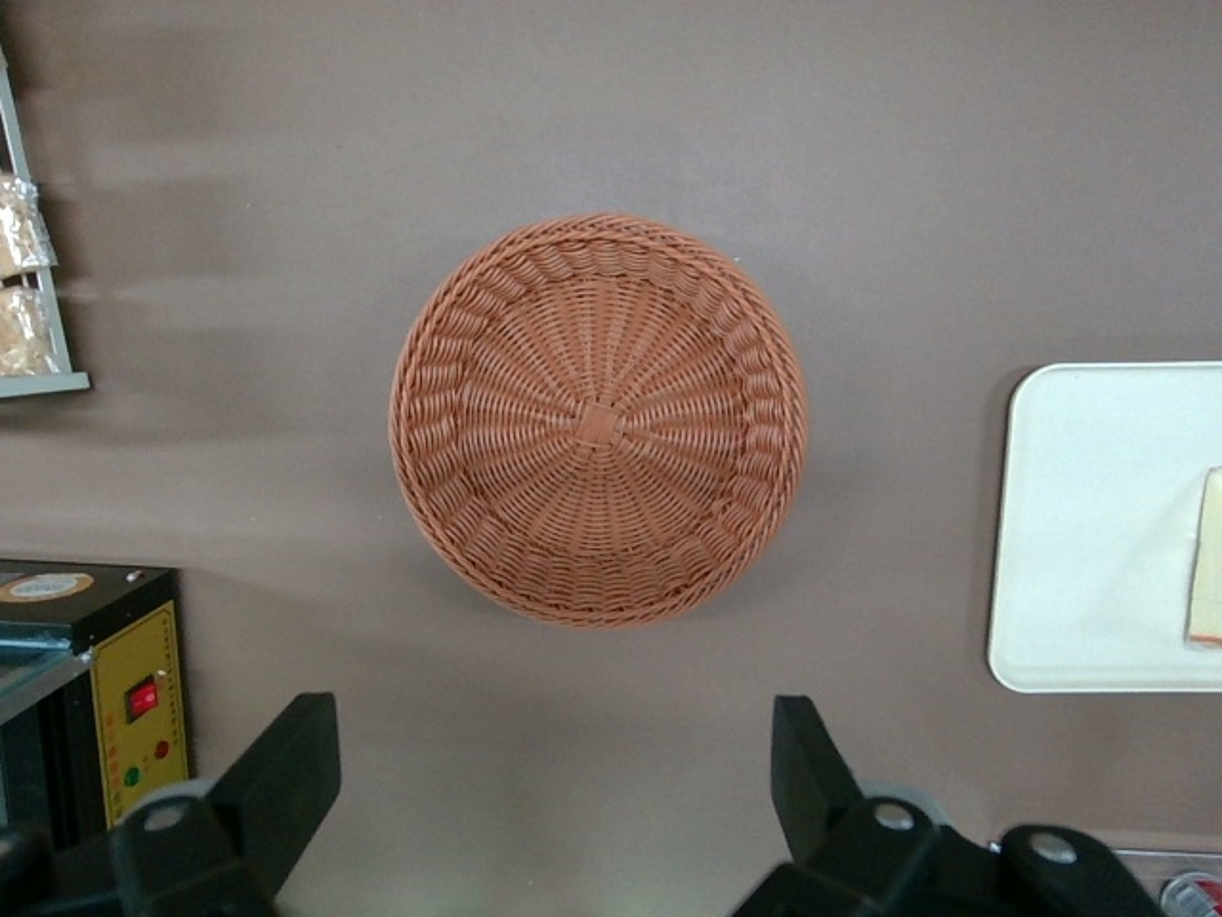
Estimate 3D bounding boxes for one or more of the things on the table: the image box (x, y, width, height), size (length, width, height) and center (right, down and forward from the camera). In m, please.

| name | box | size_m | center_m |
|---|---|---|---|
| brown wicker basket | [390, 214, 416, 415] | [0.286, 0.283, 0.057] | [-0.009, -0.021, 0.547] |

